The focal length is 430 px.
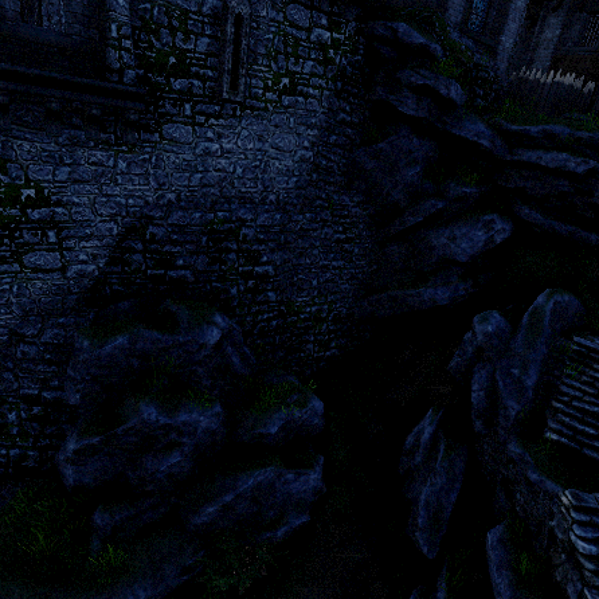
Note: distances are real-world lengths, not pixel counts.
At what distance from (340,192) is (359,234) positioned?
1901 millimetres

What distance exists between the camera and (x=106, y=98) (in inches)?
420

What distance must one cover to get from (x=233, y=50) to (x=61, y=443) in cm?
1216

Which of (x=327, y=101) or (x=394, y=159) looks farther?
(x=394, y=159)

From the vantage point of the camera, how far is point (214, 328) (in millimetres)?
12556

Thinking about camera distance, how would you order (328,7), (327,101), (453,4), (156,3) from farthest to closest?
(453,4), (327,101), (328,7), (156,3)

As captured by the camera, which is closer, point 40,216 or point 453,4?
point 40,216

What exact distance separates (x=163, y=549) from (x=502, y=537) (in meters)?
9.22

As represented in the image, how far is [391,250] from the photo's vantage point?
17879 millimetres

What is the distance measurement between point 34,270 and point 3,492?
21.0ft

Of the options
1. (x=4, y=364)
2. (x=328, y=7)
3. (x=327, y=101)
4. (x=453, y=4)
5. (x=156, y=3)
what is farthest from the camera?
(x=453, y=4)

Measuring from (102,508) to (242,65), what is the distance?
1264 centimetres

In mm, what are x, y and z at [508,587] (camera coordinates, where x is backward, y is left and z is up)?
(-10480, -5266, -7240)

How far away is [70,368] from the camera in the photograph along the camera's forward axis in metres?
11.3

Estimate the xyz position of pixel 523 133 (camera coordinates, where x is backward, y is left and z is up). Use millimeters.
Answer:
(-16475, -8726, 6439)

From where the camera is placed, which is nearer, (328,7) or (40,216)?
(40,216)

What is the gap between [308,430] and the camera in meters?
14.5

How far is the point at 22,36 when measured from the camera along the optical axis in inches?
392

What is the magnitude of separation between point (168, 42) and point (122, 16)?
1202 mm

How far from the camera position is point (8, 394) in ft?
40.2

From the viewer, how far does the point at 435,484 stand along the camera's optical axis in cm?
1361

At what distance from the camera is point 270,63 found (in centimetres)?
1306

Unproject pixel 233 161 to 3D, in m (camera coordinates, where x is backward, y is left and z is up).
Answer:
(-13.60, 2.04, 4.30)
